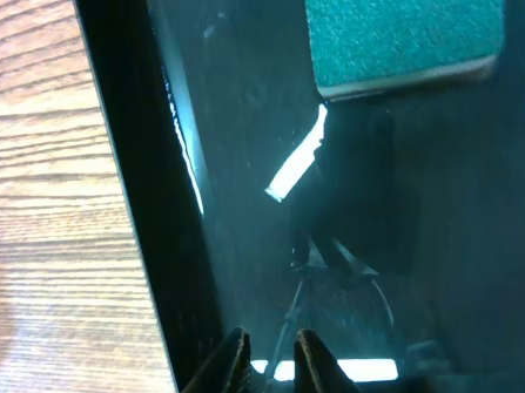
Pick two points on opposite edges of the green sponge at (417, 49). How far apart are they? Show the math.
Actual size ≈ 5.5 cm
Opposite edges: (311, 49), (499, 49)
Size in pixels = 499 - 311 = 188 px
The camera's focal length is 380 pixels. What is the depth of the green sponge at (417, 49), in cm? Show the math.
Depth = focal length × actual size / size in pixels = 380 × 5.5 / 188 = 11.1 cm
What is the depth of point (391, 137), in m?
0.150
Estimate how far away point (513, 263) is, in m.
0.150
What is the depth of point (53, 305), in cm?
20.5
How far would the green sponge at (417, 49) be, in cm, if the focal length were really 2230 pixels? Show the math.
Depth = focal length × actual size / size in pixels = 2230 × 5.5 / 188 = 65.2 cm
